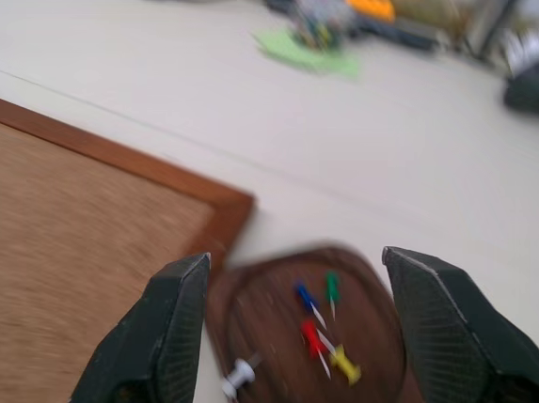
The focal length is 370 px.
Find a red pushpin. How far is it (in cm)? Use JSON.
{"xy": [312, 338], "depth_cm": 16.6}
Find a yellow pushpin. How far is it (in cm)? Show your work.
Location: (344, 364)
Opposite edges: (317, 332), (357, 379)
Size in the image = √((357 − 317)² + (379 − 332)²) = 62 px
Physical size ≈ 2.6 cm
Distance = focal length × physical size / size in the image = 370 × 2.6 / 62 = 15.5 cm
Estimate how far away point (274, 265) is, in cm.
19.1
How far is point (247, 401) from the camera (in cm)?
14.6
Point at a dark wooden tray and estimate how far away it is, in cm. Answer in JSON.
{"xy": [267, 392], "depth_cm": 15.0}
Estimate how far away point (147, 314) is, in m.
0.068
